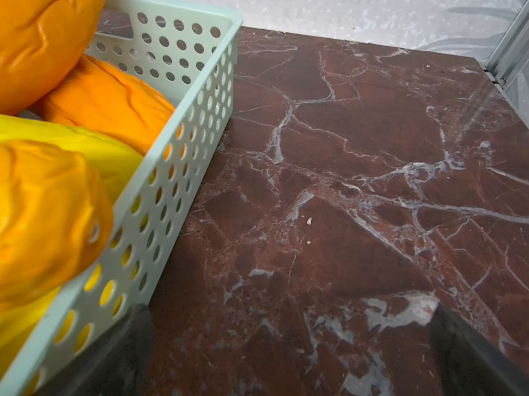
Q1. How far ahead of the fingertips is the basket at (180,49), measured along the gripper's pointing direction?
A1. 18.5 cm

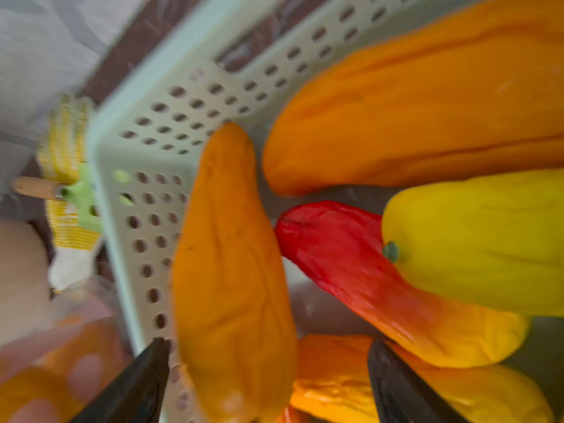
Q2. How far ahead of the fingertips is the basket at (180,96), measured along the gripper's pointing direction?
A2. 8.7 cm

